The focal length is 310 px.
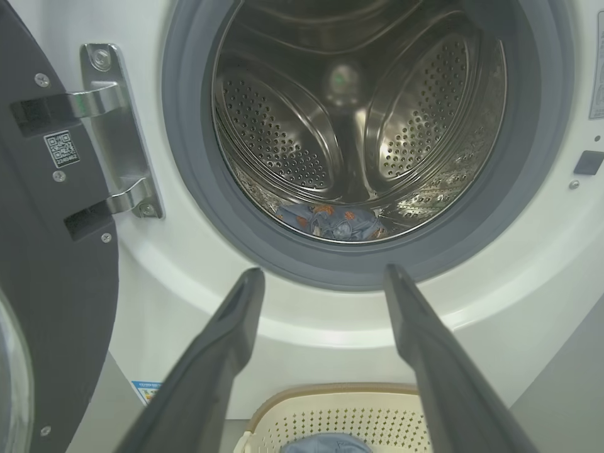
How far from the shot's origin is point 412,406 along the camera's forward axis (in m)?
0.423

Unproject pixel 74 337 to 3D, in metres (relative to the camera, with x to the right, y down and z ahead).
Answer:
(-0.170, 0.083, 0.242)

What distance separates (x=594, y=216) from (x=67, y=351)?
473 mm

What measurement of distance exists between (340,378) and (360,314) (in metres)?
0.111

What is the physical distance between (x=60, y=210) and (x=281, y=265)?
7.62 inches

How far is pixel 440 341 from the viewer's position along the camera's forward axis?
0.228 feet

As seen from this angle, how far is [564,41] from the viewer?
0.199 metres

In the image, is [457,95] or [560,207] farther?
[457,95]

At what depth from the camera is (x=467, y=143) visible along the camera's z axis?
56.7 centimetres

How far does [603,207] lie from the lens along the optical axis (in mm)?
264

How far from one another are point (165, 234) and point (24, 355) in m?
0.182

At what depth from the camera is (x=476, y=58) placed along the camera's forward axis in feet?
1.678

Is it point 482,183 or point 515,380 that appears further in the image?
point 515,380

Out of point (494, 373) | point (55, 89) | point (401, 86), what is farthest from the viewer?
point (401, 86)

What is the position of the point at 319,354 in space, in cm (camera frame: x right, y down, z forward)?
(2.3, 16.1, 39.0)

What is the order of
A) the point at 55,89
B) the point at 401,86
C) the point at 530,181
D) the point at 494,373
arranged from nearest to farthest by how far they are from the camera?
the point at 55,89 < the point at 530,181 < the point at 494,373 < the point at 401,86

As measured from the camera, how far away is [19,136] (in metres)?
0.180

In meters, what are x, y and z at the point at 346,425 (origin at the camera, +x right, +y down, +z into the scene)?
(0.066, 0.297, 0.457)

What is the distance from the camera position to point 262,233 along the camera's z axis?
0.330 metres

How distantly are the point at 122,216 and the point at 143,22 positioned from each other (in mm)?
164

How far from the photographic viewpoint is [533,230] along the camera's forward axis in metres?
0.297

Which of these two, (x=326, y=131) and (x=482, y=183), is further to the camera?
(x=326, y=131)

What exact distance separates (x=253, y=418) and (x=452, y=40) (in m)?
0.652
